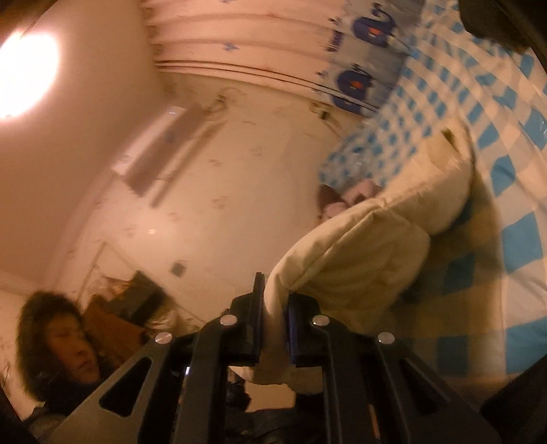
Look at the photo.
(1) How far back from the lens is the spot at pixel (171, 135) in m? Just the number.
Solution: 1.38
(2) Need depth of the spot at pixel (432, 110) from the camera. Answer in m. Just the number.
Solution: 0.47
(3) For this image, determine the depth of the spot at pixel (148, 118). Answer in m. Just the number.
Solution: 1.52
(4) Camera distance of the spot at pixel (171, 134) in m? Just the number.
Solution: 1.38
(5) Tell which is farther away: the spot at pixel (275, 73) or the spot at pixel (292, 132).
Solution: spot at pixel (292, 132)
